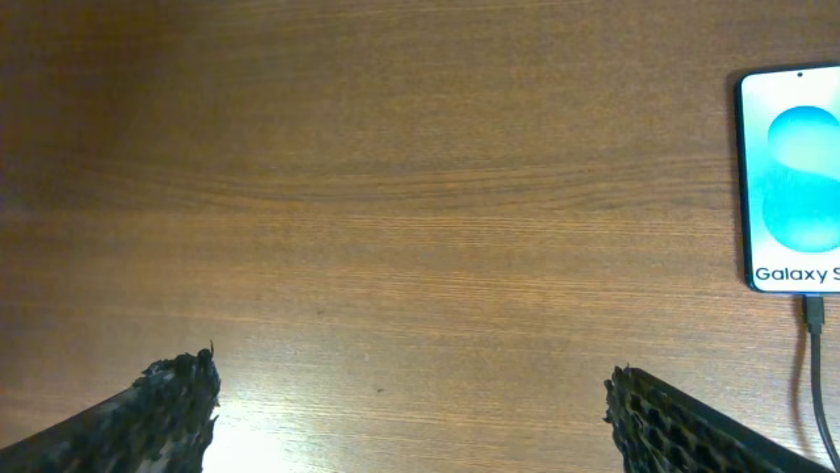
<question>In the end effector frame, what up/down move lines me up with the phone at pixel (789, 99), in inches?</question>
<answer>Nudge it 1 inch up.</answer>
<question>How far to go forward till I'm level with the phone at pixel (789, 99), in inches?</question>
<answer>Roughly 10 inches.</answer>
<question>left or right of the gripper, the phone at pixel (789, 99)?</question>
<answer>Confirmed: right.</answer>
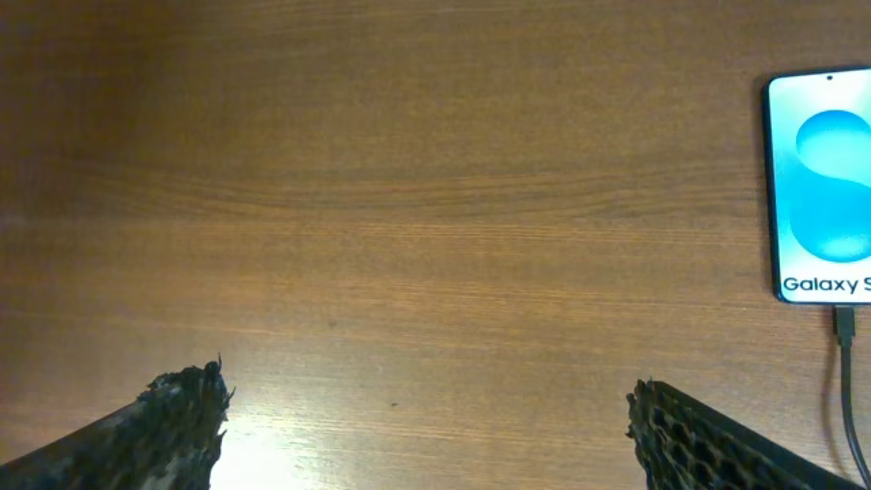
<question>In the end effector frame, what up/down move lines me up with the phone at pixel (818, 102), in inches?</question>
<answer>Nudge it 1 inch up.</answer>
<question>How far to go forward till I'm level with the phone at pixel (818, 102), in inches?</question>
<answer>Roughly 10 inches.</answer>
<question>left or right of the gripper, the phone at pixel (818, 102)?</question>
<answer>Confirmed: right.</answer>
